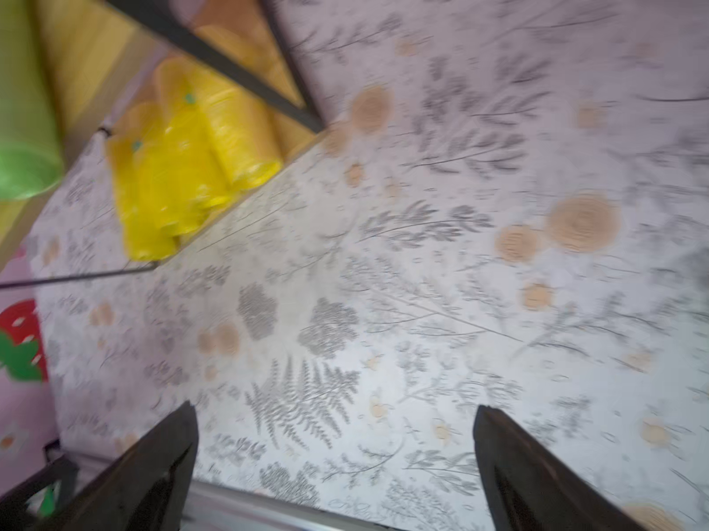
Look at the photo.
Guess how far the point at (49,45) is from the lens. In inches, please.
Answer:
That's 5.8 in.
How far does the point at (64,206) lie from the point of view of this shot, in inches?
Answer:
Roughly 18.7 in from the viewpoint.
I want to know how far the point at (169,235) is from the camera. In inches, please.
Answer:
Depth: 13.2 in.
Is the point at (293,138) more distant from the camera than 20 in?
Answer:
No.
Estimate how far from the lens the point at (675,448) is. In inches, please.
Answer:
Roughly 8.6 in from the viewpoint.
